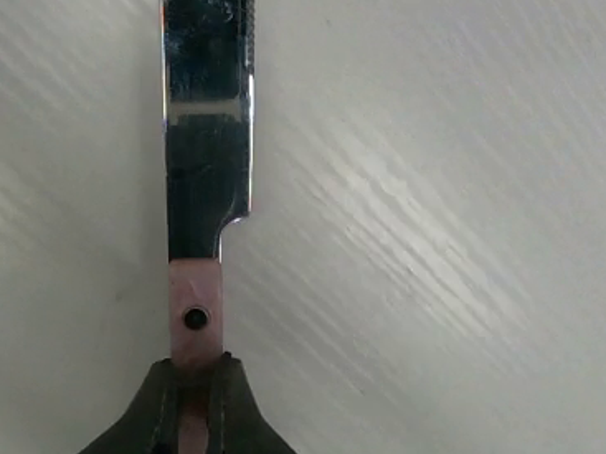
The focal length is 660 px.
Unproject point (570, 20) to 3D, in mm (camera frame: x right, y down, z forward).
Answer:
(58, -45, 155)

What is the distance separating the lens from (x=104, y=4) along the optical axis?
131 mm

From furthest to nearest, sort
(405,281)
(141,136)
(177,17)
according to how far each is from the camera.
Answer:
(405,281)
(141,136)
(177,17)

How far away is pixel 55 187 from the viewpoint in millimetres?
137

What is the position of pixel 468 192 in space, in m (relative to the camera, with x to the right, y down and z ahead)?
(0.038, -0.008, 0.159)

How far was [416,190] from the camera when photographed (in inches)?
6.14

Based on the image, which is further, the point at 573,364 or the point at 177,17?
the point at 573,364

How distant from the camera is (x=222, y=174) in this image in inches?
4.97

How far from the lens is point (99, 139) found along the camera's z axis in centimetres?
13.7

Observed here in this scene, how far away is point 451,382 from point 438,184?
0.052 m

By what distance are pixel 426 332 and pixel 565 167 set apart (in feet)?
0.166

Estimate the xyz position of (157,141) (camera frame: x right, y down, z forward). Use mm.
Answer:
(-31, -18, 140)

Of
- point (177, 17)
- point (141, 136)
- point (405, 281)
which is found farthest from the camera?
point (405, 281)

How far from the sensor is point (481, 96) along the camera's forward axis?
0.154 m

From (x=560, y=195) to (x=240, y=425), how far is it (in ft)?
0.342

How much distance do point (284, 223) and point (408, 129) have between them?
0.035 metres

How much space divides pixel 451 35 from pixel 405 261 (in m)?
0.051

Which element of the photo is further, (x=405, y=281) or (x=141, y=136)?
(x=405, y=281)

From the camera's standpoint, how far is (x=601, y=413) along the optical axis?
18.3 centimetres

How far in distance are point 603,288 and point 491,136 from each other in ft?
0.170

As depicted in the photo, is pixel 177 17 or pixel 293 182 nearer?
pixel 177 17

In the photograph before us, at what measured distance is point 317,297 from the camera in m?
0.156

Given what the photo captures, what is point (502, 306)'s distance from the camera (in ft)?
0.552
